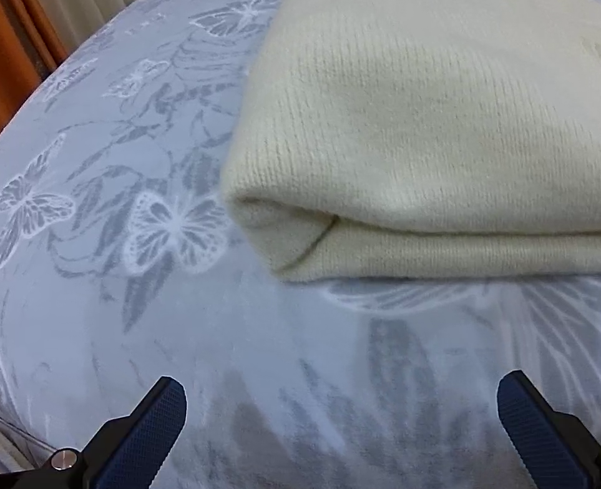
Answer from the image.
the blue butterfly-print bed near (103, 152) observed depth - 25 centimetres.
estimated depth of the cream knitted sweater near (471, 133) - 12 centimetres.
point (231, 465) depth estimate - 12 centimetres.
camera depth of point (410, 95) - 12 centimetres.
